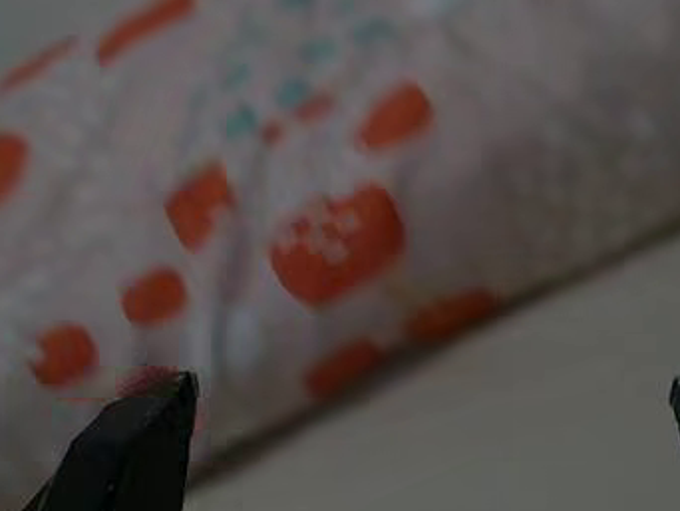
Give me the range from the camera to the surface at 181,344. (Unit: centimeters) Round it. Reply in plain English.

The camera sees the surface at 181,344 at a depth of 28 cm.

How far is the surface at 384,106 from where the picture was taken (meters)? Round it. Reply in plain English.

The estimated depth of the surface at 384,106 from the camera is 0.27 m.

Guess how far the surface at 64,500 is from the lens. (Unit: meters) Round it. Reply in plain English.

The surface at 64,500 appears at a camera distance of 0.08 m.

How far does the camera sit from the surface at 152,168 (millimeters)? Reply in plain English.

The surface at 152,168 appears at a camera distance of 312 mm.

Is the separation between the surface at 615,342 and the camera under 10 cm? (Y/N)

N

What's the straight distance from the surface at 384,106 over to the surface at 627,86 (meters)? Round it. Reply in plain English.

The straight-line distance between the surface at 384,106 and the surface at 627,86 is 0.08 m.

